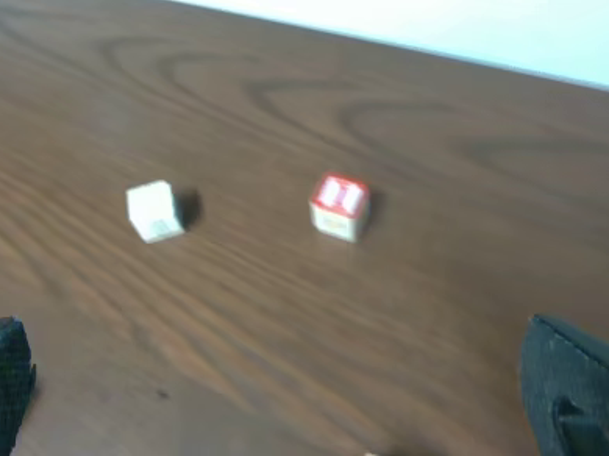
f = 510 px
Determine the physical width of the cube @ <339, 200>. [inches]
Probably around 1.6 inches.
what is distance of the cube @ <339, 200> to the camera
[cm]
I'd say 34.2 centimeters.
